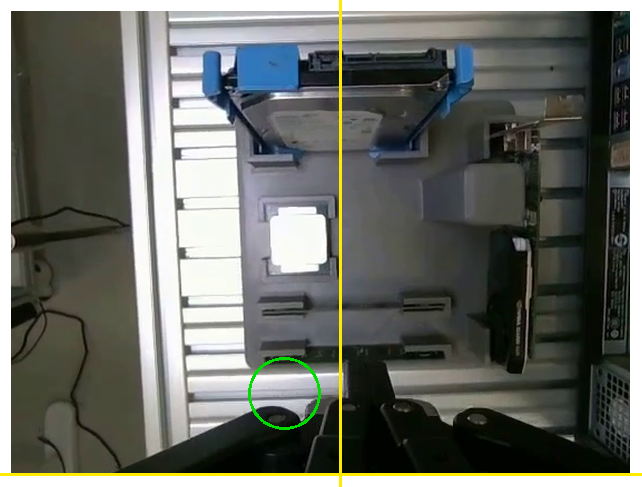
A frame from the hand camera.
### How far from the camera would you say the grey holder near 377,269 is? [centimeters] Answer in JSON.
{"value_cm": 34.3}

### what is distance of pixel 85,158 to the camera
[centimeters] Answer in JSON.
{"value_cm": 119.8}

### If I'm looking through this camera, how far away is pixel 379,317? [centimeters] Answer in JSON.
{"value_cm": 34.5}

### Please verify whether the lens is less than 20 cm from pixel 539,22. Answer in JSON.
{"value": false}

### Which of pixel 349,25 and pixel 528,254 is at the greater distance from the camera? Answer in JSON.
{"value": "pixel 349,25"}

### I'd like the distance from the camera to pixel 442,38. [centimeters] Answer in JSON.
{"value_cm": 34.2}

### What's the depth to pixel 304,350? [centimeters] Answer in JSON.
{"value_cm": 32.8}

